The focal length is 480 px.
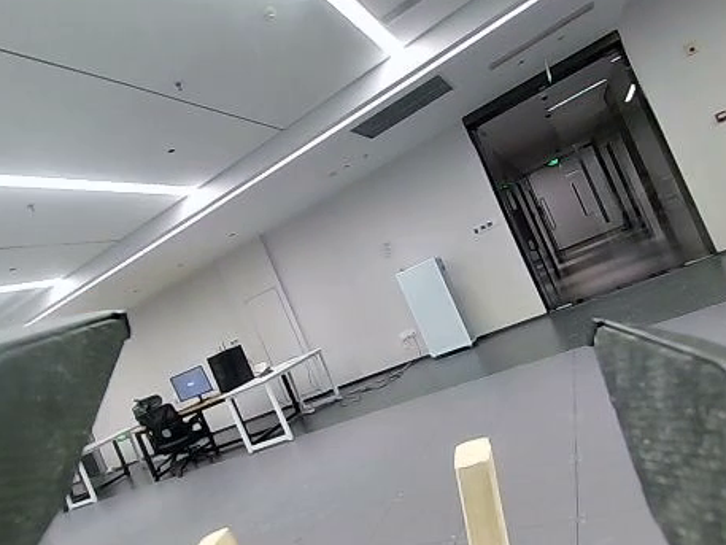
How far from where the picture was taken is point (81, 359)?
0.260 feet

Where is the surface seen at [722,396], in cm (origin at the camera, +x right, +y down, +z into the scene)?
(4.6, 1.6, 6.1)

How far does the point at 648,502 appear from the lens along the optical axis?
0.08 m

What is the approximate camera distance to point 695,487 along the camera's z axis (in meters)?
0.07

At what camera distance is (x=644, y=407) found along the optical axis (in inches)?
3.09

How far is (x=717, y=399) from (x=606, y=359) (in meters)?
0.03

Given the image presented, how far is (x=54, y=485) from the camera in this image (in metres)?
0.07

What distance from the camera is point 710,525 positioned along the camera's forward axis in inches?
2.42

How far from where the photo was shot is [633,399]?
0.269 feet

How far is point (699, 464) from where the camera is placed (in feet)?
0.21

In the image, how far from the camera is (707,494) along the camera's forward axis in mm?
62

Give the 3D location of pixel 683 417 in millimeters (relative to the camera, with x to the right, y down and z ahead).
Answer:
(45, 21, 67)

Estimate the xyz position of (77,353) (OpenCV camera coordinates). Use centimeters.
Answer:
(-4.7, 1.3, 7.8)
